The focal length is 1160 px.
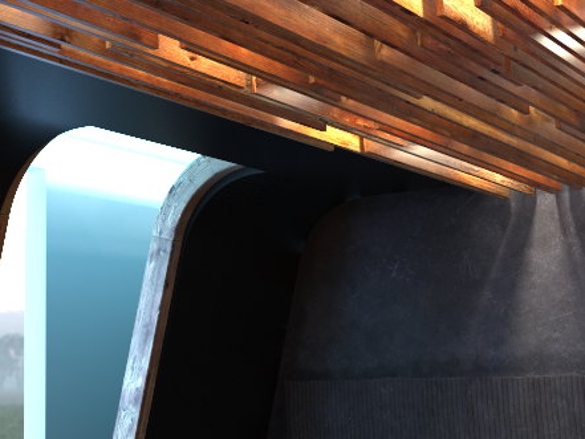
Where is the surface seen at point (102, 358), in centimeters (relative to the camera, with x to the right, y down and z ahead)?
(-142, 104, 875)

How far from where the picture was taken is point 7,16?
3800 mm

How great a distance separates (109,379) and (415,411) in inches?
88.4

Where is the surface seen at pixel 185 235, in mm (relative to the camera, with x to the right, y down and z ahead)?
(-712, 104, 7725)

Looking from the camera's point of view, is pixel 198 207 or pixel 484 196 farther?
pixel 484 196

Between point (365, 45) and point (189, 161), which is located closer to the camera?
point (365, 45)

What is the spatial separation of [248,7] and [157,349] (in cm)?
422

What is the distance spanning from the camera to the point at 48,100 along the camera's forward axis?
5.36 meters

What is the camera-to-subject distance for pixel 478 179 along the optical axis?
7648 millimetres

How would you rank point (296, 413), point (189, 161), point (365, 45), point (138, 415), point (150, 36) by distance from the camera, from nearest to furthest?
1. point (150, 36)
2. point (365, 45)
3. point (138, 415)
4. point (296, 413)
5. point (189, 161)

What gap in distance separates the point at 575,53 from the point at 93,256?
501 cm

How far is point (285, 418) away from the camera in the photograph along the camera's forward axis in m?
8.98

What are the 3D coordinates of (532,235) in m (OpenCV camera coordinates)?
(1.61, 0.09, 8.18)

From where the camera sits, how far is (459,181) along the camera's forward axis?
7.37 meters

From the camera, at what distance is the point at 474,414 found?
27.1 feet

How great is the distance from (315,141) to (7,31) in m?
2.45

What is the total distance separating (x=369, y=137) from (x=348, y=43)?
5.18 feet

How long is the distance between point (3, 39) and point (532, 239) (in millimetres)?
4987

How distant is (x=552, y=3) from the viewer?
412 centimetres

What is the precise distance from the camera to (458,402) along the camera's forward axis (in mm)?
8305

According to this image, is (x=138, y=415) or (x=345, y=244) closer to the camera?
(x=138, y=415)

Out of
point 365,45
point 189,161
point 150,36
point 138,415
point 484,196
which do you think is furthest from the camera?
point 189,161

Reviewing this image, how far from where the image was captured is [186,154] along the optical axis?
948cm
